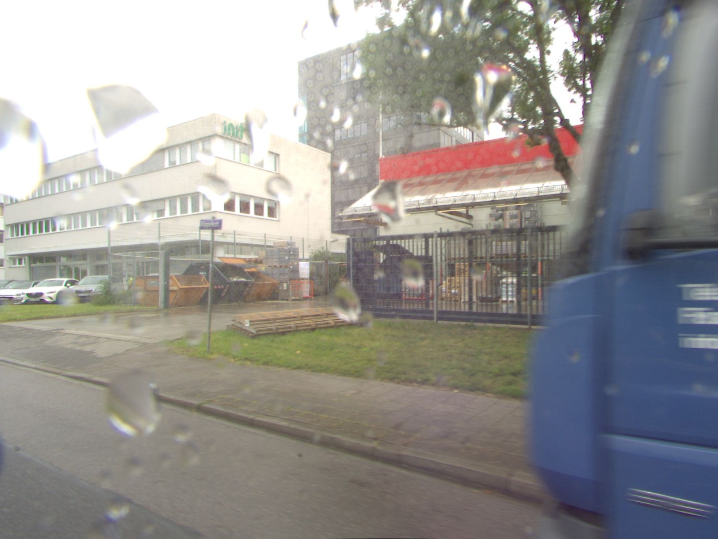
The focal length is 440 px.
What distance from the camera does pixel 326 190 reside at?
4102cm

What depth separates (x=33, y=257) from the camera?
48420mm

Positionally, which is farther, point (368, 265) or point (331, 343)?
point (368, 265)

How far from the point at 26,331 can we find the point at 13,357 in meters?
4.70

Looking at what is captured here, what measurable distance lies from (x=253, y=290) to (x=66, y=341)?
1316 cm

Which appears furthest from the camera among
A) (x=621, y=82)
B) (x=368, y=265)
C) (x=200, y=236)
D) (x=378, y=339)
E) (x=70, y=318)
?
(x=200, y=236)

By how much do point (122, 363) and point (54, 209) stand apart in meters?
45.2

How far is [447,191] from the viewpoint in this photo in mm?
27234

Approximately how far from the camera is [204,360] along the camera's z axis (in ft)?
28.3

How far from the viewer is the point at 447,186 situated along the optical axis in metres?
27.4

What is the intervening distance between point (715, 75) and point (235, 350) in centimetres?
897

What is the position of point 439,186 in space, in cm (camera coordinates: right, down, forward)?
(502, -500, 2747)

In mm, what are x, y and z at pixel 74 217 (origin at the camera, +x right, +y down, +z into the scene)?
(-26964, -4753, 43520)

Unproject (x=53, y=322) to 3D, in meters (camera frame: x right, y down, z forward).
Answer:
(-10.52, 1.76, 15.75)

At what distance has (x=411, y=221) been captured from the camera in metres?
28.5

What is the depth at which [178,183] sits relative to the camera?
3379cm

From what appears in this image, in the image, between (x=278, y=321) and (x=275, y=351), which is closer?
(x=275, y=351)

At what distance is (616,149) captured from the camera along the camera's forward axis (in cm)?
119

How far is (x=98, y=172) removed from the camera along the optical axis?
4100 centimetres

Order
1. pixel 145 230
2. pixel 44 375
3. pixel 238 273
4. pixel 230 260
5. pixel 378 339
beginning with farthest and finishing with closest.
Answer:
1. pixel 145 230
2. pixel 230 260
3. pixel 238 273
4. pixel 378 339
5. pixel 44 375

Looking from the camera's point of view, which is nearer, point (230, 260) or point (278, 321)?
point (278, 321)

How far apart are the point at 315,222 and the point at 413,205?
58.7 feet

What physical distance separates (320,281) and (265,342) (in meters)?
25.3
